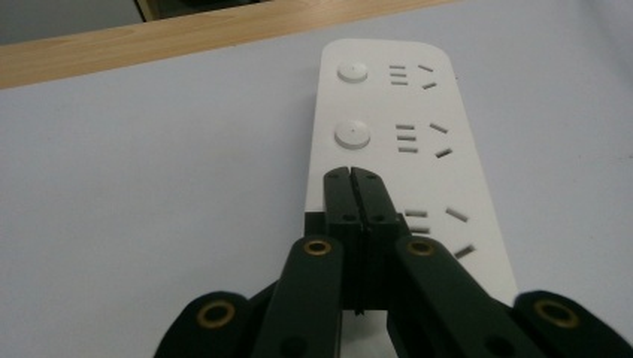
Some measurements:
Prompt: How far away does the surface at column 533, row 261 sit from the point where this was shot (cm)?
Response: 13.6

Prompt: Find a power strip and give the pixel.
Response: column 388, row 105

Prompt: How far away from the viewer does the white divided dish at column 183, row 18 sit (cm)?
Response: Not in view.

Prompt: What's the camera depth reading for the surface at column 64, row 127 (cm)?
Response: 17.8

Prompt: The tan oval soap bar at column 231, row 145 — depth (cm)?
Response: Not in this picture.

